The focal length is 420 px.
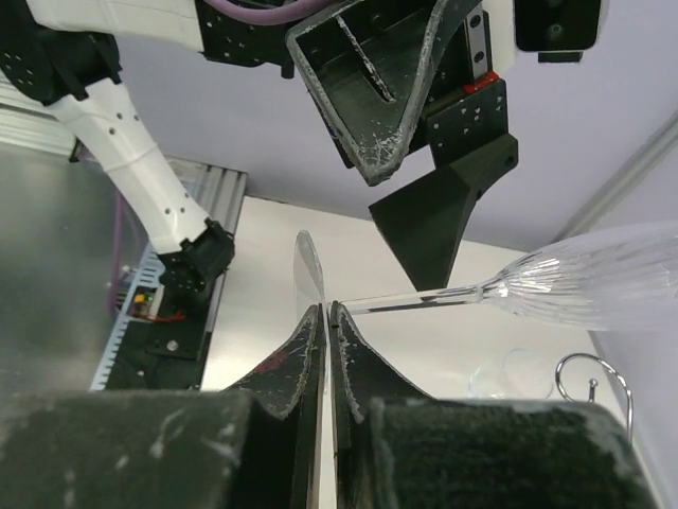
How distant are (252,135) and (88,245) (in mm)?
336

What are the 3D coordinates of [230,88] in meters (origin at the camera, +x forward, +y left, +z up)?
(0.699, 0.184, 0.287)

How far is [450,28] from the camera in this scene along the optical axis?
0.169 m

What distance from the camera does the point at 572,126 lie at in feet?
2.463

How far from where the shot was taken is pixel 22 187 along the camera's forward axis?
66.9 cm

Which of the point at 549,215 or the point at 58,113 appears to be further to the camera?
the point at 549,215

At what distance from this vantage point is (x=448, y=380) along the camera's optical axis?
0.666m

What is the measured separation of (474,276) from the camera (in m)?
0.837

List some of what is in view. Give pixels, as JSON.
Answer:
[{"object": "wine glass", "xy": [572, 287]}]

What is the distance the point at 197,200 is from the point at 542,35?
25.38 inches

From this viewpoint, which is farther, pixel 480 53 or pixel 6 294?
pixel 6 294

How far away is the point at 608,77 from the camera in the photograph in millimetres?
682

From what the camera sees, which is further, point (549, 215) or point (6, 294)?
point (549, 215)

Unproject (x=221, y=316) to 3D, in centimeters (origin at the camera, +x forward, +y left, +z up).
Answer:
(62.7, 17.7, -8.8)

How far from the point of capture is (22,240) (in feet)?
1.998

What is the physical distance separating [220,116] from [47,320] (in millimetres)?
427

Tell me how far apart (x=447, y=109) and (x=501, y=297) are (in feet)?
0.388

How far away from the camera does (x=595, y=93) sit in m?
0.703
